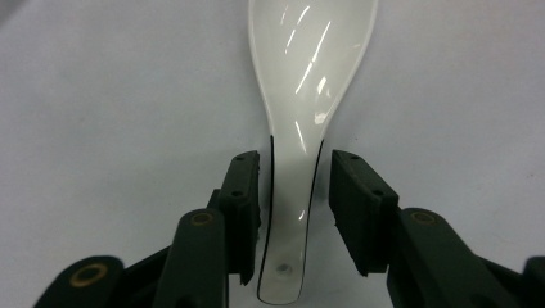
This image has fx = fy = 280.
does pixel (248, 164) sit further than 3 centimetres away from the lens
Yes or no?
yes

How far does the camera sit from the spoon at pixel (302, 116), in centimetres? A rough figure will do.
Looks like 9 centimetres.

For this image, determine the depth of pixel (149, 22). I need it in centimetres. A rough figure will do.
Estimated at 10 centimetres.

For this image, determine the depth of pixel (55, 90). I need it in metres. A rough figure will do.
It's 0.10 metres away.

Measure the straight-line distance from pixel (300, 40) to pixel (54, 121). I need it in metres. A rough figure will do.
I get 0.09 metres.

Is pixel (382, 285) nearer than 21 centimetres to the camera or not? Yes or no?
yes

